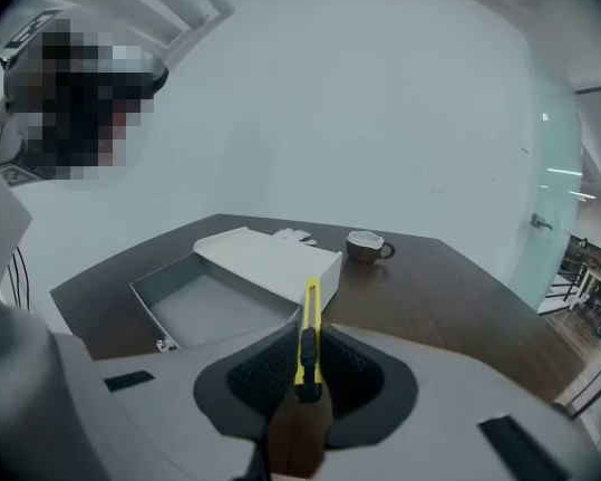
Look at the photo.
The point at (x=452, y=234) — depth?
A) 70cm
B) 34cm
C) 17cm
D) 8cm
A
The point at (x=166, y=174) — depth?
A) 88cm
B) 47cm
A
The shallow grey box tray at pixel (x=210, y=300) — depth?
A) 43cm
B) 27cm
B
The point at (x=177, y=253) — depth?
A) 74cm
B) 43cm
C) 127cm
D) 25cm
B
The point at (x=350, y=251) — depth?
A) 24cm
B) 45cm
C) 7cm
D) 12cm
B
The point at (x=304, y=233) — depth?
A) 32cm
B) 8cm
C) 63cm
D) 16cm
C
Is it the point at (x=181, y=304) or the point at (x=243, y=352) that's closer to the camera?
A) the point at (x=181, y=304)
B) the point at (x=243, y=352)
B
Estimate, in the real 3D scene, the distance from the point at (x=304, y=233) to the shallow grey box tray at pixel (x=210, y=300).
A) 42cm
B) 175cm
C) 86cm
A
